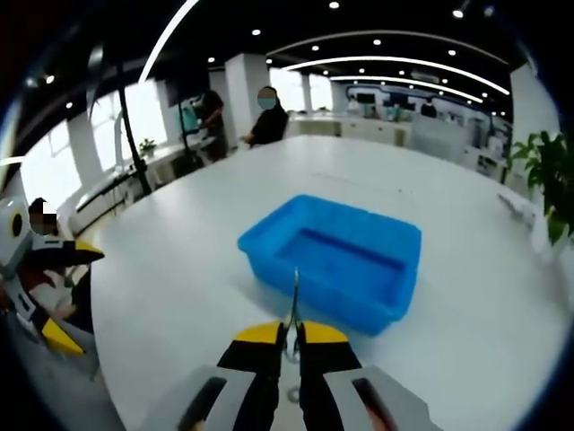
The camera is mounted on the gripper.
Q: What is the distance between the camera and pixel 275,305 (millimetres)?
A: Roughly 186 millimetres.
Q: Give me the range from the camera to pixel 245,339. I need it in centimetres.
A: 7.7 centimetres from the camera.
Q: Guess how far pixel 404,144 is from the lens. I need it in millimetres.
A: 2318 millimetres from the camera.
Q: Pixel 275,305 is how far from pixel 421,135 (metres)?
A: ~1.489 metres
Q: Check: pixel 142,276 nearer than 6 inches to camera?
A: no
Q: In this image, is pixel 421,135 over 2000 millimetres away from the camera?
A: no
